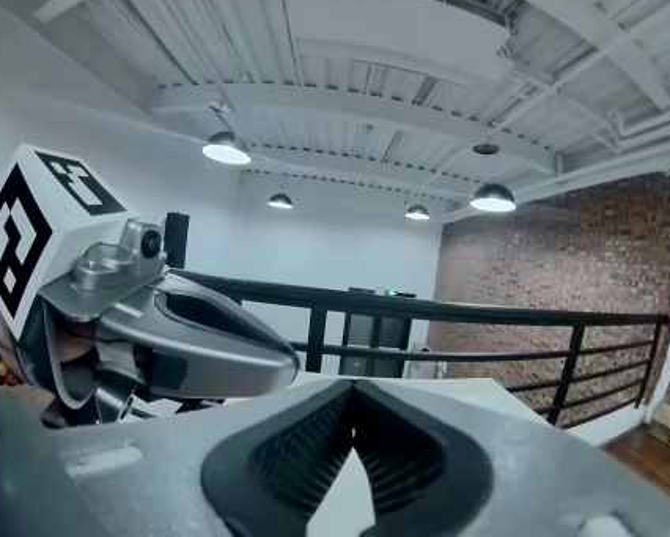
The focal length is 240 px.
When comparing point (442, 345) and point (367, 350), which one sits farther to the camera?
point (442, 345)

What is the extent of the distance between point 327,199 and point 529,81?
4.88 meters

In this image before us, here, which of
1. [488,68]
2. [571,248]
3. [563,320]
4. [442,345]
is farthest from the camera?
[442,345]

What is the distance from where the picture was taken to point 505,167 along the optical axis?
3255mm

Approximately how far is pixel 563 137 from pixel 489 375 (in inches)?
153.36

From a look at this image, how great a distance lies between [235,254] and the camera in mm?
5870

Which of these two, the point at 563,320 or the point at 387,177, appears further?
the point at 387,177

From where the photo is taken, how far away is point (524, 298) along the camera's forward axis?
3007 mm

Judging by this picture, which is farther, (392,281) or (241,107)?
(392,281)

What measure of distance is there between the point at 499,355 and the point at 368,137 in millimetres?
3470

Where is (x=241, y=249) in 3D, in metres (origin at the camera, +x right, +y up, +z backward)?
(-2.368, 0.465, -5.849)

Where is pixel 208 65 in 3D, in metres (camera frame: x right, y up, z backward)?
(-1.432, 2.184, -1.965)

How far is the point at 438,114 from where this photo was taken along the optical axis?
2315 mm

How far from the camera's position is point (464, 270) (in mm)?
4927

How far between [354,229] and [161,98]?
4704mm

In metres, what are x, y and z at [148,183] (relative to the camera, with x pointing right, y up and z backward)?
(-2.813, 1.236, -2.993)

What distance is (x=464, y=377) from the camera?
427.2 centimetres

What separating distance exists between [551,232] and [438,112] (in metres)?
2.31

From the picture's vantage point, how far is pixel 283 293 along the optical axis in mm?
865

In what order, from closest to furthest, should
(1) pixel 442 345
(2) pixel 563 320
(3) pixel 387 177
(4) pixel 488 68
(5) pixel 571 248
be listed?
(2) pixel 563 320
(4) pixel 488 68
(5) pixel 571 248
(3) pixel 387 177
(1) pixel 442 345

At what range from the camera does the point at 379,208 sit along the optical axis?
587.3 centimetres

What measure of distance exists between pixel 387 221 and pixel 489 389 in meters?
5.62

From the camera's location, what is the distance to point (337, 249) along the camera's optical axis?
5.99 m
